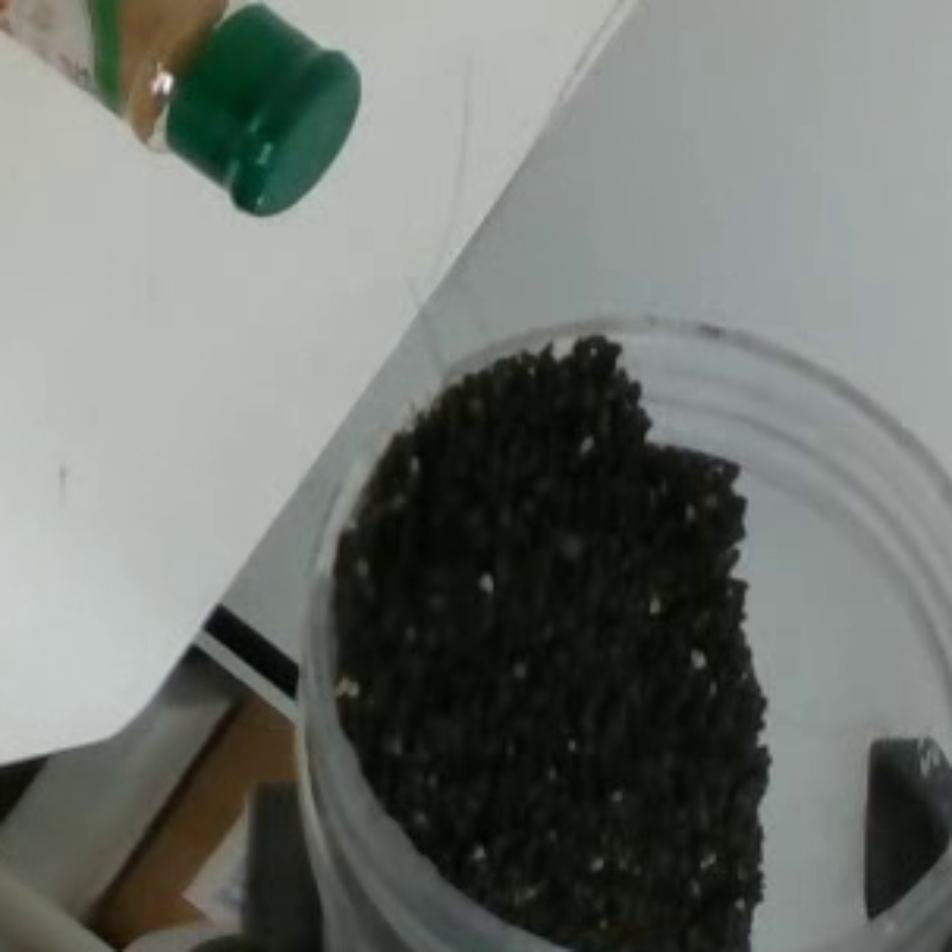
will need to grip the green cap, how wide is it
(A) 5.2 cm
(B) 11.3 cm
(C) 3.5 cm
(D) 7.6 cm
C
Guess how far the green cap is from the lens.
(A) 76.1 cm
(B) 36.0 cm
B
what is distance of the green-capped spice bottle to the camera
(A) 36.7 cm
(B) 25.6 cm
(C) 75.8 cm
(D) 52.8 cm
A
